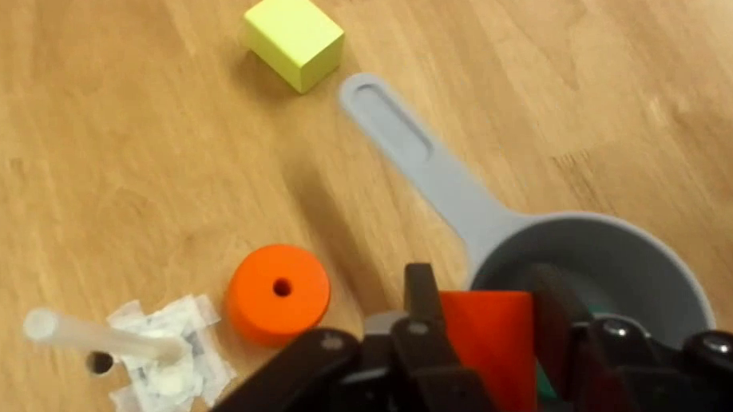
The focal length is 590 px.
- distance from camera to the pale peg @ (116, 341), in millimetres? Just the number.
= 162
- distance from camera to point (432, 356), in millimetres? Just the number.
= 113
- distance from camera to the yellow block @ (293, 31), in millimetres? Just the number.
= 254
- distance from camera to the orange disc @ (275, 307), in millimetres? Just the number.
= 215
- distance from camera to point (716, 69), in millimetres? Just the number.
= 348
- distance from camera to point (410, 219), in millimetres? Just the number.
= 264
